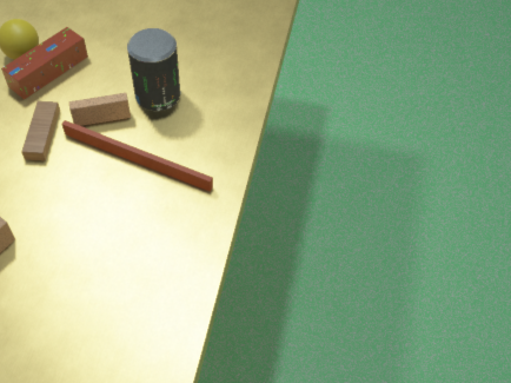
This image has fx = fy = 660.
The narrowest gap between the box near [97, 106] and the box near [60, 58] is 9.1 centimetres.
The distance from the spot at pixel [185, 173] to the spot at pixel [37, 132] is 24.3 centimetres.
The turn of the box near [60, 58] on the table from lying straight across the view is 49 deg.
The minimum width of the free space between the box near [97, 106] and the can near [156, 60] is 1.6 centimetres.
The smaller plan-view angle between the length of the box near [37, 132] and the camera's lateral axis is 87 deg.
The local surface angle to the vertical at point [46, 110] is 90 deg.
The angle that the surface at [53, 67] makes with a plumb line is 0 deg.
